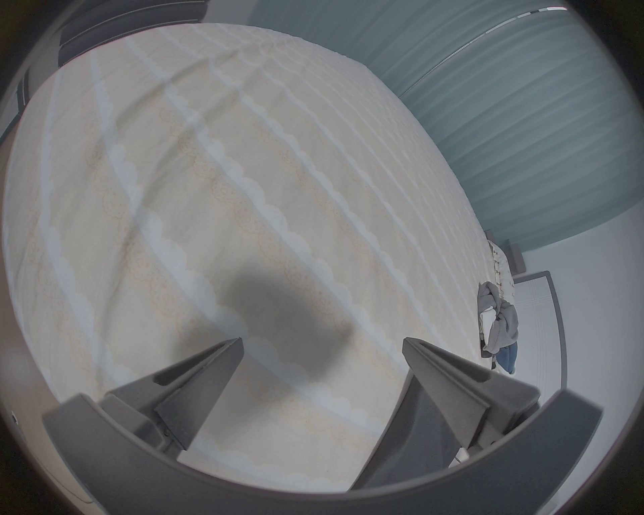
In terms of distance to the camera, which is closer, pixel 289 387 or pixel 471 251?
pixel 289 387

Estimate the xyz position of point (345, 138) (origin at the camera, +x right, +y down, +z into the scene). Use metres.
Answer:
(0.037, -0.179, 0.227)

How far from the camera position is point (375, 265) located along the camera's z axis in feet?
0.606

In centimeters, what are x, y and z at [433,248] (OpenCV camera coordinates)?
(20.7, -1.8, 28.6)

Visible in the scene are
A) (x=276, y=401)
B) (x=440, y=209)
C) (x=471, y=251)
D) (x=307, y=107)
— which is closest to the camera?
(x=276, y=401)

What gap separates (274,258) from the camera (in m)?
0.127

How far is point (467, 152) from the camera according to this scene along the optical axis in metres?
0.883

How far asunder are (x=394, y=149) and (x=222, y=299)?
1.365 ft

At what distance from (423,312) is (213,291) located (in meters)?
0.248

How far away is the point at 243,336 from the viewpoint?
0.100 m

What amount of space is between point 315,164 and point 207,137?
0.111 meters

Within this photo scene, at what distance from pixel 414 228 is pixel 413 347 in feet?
0.764

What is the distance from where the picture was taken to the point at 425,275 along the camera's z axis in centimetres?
24.3

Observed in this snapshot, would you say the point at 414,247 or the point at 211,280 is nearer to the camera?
the point at 211,280

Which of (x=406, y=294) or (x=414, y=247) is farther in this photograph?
(x=414, y=247)

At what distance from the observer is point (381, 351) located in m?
0.159

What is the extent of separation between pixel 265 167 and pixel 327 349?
166mm

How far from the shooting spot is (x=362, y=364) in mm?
143

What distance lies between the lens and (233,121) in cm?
13.4

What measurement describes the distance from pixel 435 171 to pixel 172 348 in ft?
2.461

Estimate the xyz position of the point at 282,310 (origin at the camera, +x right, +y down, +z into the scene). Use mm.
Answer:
(-28, 38, 119)

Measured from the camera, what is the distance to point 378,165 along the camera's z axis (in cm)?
25.6

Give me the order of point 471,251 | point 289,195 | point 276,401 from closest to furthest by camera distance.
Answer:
point 276,401 → point 289,195 → point 471,251
